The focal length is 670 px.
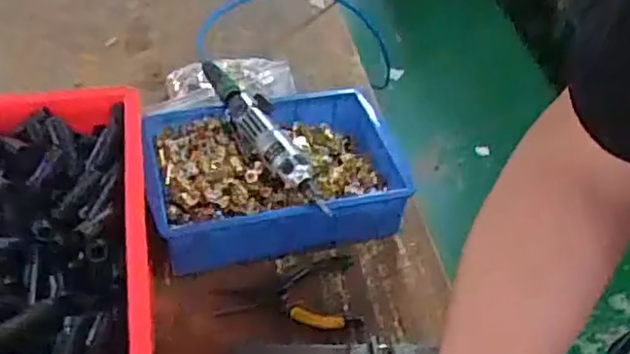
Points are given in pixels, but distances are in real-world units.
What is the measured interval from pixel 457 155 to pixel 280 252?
145.1 cm

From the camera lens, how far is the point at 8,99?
72.1cm

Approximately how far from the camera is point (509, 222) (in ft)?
1.450

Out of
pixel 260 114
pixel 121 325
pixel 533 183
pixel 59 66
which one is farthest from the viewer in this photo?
pixel 59 66

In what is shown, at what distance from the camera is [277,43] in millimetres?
1142

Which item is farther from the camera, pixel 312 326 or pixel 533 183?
pixel 312 326

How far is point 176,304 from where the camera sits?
0.708m

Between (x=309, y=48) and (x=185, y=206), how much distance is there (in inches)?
21.10

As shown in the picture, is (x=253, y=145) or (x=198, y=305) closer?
(x=198, y=305)

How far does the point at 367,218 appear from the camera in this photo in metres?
0.763

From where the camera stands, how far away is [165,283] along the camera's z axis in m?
0.739

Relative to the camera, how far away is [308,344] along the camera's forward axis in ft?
2.237

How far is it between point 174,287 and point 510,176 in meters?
0.422

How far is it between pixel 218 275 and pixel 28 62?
1.690 ft

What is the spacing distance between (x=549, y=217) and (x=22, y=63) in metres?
0.861

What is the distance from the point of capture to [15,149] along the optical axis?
683mm

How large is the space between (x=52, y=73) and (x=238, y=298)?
0.536m

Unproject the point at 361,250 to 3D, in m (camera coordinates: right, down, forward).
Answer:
(0.056, 0.088, 0.801)

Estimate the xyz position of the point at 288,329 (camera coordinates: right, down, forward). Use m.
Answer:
(-0.028, 0.160, 0.698)

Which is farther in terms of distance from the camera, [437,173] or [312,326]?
[437,173]

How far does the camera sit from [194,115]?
0.842 meters

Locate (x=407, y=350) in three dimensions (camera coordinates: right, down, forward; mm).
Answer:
(94, 176, 674)

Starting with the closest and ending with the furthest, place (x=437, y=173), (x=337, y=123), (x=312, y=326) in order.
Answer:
(x=312, y=326)
(x=337, y=123)
(x=437, y=173)
